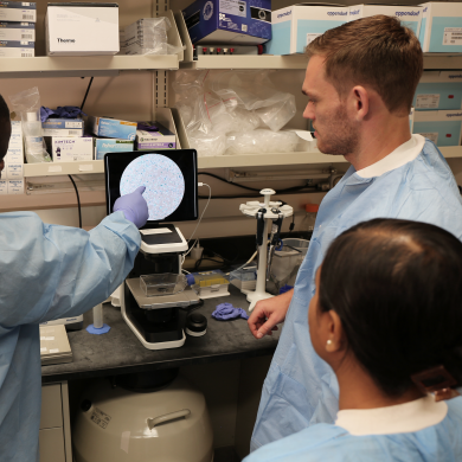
* **the pipette stand near (263, 238) len:** 1.2 feet
* **measured depth of the pipette stand near (263, 238):** 6.2 feet
* **object width the tablet-like monitor near (156, 181):** 0.9 feet
